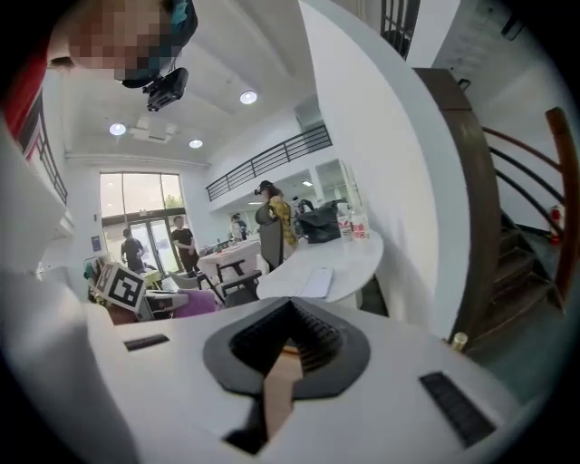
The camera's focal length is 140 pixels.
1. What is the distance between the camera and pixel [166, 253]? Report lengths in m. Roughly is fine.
3.86
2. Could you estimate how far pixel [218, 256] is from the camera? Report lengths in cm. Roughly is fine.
159
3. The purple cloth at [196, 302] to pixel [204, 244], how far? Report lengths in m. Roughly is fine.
5.66
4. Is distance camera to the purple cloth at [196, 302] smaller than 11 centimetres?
No
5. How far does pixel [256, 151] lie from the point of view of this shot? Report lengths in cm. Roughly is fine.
445
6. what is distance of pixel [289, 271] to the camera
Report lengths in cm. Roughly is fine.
56
